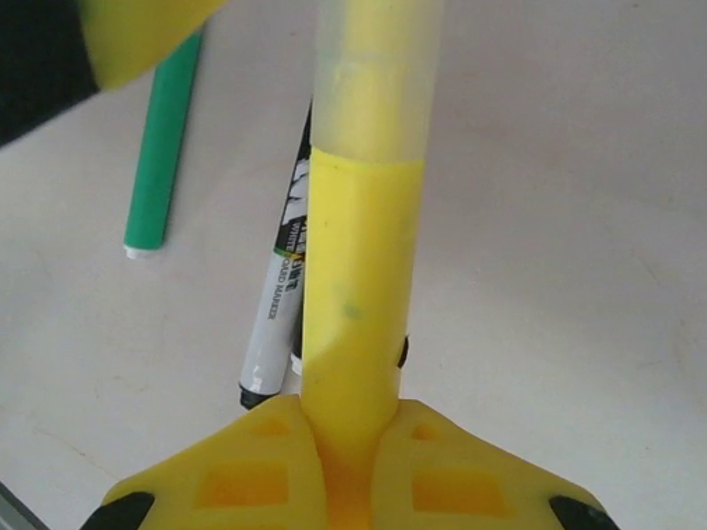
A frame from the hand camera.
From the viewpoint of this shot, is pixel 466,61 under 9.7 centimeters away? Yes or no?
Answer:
no
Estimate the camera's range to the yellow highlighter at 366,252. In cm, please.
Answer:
~7 centimeters
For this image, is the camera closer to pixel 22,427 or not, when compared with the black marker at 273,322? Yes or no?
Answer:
no
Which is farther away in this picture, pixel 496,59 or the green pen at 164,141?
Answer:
the green pen at 164,141
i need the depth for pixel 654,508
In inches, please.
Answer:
~7 inches
